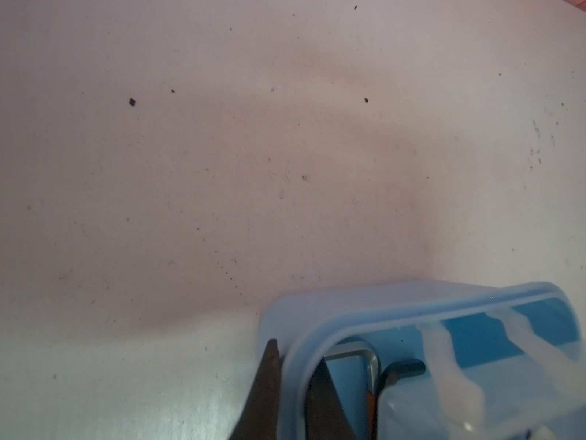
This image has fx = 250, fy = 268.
1. Range to the spot at pixel column 106, row 229, in cm? Use a full sentence.
The spot at pixel column 106, row 229 is at a depth of 11.9 cm.
2. Range to the spot at pixel column 389, row 67, in cm? Use a full sentence.
The spot at pixel column 389, row 67 is at a depth of 18.8 cm.
3. Range to the spot at pixel column 517, row 118, in cm? Use a full sentence.
The spot at pixel column 517, row 118 is at a depth of 24.0 cm.
4. Range to the spot at pixel column 74, row 362, in cm? Use a full sentence.
The spot at pixel column 74, row 362 is at a depth of 11.1 cm.
5. Range to the spot at pixel column 292, row 107, in cm? Use a full sentence.
The spot at pixel column 292, row 107 is at a depth of 15.7 cm.
6. Range to the spot at pixel column 151, row 367, in cm? Use a full sentence.
The spot at pixel column 151, row 367 is at a depth of 12.2 cm.
7. What distance is the spot at pixel column 504, row 42 from the camera at, in cm? Use a full sentence.
The camera depth at the spot at pixel column 504, row 42 is 24.3 cm.
